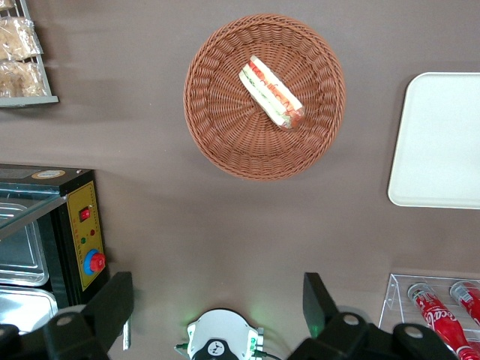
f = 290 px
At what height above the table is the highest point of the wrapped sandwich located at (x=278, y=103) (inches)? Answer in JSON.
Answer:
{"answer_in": 4.9}
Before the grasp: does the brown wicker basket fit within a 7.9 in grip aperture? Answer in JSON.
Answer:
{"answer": false}
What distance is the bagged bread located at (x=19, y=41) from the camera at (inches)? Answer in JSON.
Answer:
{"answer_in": 21.3}
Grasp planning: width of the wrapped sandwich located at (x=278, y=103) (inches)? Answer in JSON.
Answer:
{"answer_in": 2.0}
